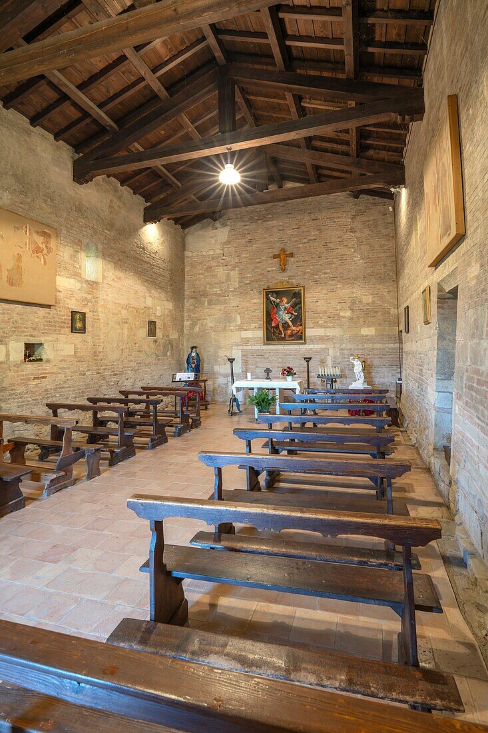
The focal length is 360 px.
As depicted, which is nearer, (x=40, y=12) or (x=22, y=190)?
(x=40, y=12)

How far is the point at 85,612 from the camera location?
82.9 inches

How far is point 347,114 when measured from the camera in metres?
5.80

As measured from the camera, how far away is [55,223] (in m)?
6.77

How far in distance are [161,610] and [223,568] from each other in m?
0.37

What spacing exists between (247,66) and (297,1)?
1.85 meters

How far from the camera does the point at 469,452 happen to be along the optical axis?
2961mm

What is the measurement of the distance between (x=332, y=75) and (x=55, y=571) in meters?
7.69

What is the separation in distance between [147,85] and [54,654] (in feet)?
27.5

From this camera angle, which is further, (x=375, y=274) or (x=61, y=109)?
(x=375, y=274)

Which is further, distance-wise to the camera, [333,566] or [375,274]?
[375,274]

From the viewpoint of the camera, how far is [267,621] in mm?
2051

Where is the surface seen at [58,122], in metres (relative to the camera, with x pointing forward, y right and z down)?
(6.61, -3.44, -4.51)

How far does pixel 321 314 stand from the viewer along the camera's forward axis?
10.6 metres

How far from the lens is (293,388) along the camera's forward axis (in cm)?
834

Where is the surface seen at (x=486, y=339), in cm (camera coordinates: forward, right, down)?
(256, 174, -19)

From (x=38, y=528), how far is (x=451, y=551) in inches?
136

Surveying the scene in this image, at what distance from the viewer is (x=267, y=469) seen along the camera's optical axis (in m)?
3.39

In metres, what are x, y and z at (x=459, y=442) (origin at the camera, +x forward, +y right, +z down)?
(3.27, 1.98, 0.69)

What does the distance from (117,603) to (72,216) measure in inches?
285

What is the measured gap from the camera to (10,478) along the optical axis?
3414mm

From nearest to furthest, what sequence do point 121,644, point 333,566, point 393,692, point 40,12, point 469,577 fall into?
1. point 393,692
2. point 121,644
3. point 333,566
4. point 469,577
5. point 40,12

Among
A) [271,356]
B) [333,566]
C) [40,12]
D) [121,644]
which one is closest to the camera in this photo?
[121,644]
